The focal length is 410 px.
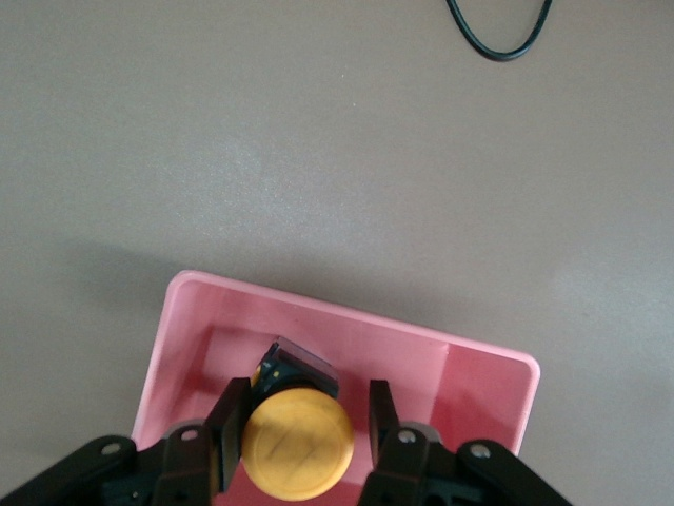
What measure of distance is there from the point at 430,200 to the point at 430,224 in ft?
0.042

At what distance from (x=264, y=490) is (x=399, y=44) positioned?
0.220 metres

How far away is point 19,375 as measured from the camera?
201 millimetres

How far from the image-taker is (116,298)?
206mm

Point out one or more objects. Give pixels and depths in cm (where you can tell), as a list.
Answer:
- yellow button (298, 443): 14.2 cm
- pink bin (348, 316)

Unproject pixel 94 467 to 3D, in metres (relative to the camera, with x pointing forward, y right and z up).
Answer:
(0.101, -0.061, -0.053)

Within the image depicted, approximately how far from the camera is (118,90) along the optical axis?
0.670 feet

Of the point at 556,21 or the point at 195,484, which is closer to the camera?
the point at 195,484

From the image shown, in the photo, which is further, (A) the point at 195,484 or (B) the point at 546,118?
(B) the point at 546,118

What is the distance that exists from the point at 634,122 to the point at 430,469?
0.241 meters

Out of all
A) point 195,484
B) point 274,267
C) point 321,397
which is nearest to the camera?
point 195,484

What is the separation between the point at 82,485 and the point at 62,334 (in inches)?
5.29

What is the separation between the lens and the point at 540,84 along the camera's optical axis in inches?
9.10

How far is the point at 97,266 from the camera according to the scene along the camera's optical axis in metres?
0.205

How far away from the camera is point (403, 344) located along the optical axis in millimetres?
222

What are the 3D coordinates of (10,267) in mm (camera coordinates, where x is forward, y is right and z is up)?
(200, -163, -6)

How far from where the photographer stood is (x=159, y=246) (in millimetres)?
208

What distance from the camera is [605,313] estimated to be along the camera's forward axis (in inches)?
9.40
